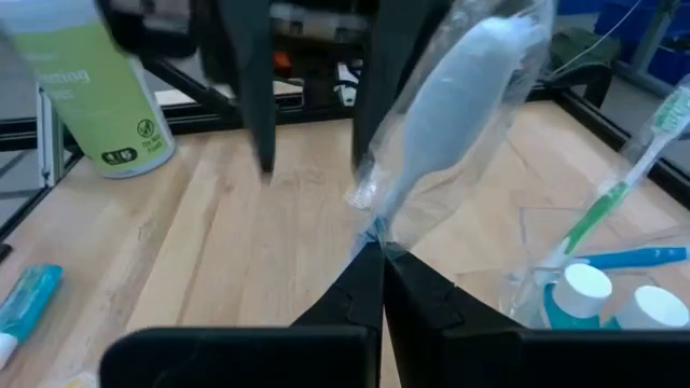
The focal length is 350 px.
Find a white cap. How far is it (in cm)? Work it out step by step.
Location: (583, 289)
Opposite edges: (569, 314), (595, 268)
Size in the image = √((595 − 569)² + (314 − 268)²) = 53 px
Physical size ≈ 2.9 cm
Distance = focal length × physical size / size in the image = 350 × 2.9 / 53 = 19.2 cm
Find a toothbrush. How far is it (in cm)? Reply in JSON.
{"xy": [672, 116], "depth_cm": 20.5}
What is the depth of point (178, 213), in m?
0.395
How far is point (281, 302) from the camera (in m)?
0.296
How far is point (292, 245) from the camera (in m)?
0.346
